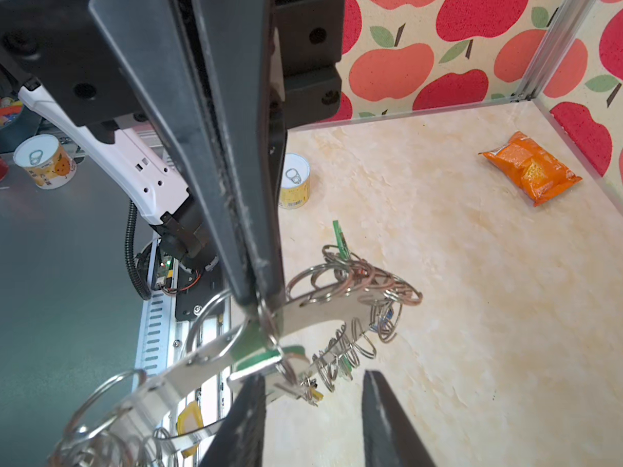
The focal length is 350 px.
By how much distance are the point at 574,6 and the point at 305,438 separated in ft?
2.811

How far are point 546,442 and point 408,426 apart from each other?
0.515m

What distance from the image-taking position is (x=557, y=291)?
553 mm

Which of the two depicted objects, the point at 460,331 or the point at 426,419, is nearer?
the point at 426,419

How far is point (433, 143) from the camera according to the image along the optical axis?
0.707 m

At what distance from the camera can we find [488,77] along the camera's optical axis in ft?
2.535

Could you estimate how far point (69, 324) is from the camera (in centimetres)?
53.5

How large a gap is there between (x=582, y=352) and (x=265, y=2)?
0.621 m

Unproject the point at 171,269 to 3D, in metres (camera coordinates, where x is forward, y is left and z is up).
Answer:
(0.561, 0.224, -0.050)

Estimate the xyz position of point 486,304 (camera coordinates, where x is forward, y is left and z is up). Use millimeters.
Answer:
(545, -268, -98)

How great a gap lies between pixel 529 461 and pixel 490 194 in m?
0.387

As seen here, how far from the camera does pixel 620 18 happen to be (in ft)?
1.909

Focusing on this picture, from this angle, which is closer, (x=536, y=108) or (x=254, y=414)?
(x=254, y=414)

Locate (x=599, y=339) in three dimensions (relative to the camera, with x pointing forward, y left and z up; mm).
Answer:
(519, -417, -141)

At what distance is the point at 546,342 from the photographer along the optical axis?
519 mm

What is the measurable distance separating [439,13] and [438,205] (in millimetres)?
346

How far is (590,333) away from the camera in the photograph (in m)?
0.523

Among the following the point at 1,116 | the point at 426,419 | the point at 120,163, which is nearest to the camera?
the point at 120,163

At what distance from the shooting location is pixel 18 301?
1.811 feet

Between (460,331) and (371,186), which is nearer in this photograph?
(460,331)

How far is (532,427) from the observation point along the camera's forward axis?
470 mm

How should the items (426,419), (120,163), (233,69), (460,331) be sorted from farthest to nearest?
(460,331) > (426,419) > (120,163) > (233,69)
